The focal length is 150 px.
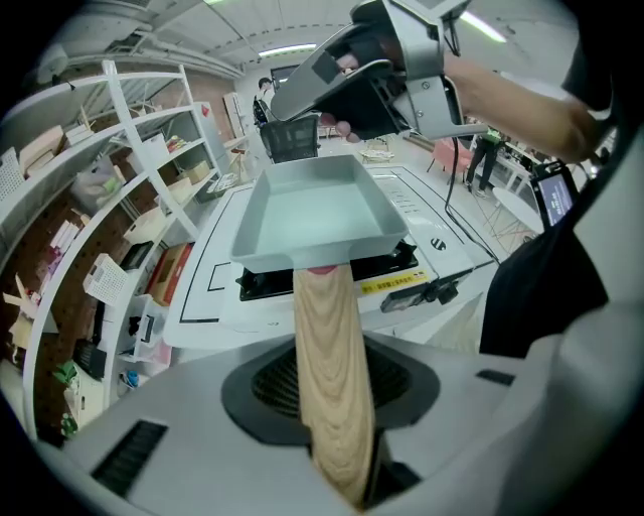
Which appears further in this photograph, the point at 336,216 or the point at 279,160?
the point at 279,160

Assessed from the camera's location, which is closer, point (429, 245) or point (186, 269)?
point (429, 245)

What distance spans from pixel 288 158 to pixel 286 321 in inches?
66.83

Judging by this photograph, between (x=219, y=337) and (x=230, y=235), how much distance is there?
0.26m

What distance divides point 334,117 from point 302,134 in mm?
1557

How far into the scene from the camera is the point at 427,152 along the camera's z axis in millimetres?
2967

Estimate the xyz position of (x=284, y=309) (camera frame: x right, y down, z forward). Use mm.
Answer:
(-43, 55, 153)

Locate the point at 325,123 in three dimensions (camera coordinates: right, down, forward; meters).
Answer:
(0.001, -0.134, 0.122)

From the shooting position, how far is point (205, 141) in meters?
1.31

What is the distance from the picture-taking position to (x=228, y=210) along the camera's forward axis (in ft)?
1.49

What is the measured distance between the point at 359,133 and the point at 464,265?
0.20 m

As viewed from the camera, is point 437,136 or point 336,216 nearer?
point 437,136

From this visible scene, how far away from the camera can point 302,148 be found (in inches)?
53.63

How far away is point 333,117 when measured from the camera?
11.8cm

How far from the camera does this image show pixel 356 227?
0.15 meters

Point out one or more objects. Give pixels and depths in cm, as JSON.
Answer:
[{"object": "black burner grate", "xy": [264, 284], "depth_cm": 16.6}, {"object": "stove", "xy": [398, 266], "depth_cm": 16.9}]

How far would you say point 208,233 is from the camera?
0.39 meters

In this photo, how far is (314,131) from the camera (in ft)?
4.05
